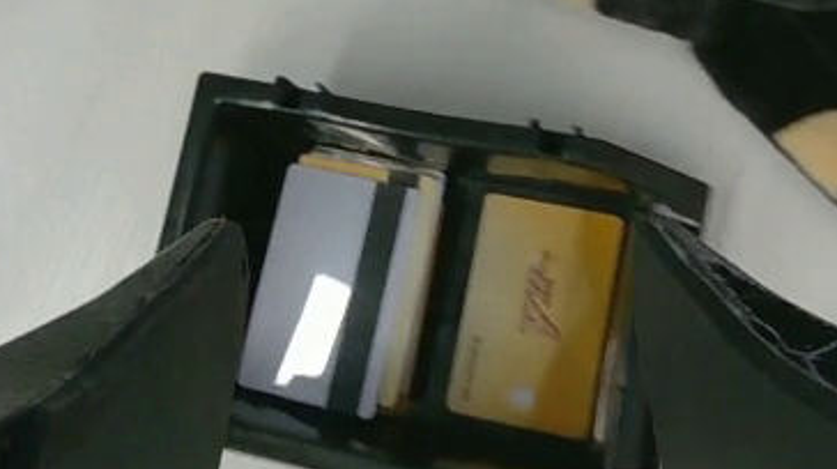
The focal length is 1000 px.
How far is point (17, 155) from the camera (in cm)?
43.2
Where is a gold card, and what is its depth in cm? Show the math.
Position in the image: (534, 323)
Edge pixels: (517, 427), (558, 205)
Size in pixels = √((558 - 517)² + (427 - 205)²) = 226 px
Physical size ≈ 8.6 cm
Depth = focal length × physical size / size in pixels = 1000 × 8.6 / 226 = 38.1 cm
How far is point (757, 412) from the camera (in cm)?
8.3
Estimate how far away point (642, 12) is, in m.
0.327
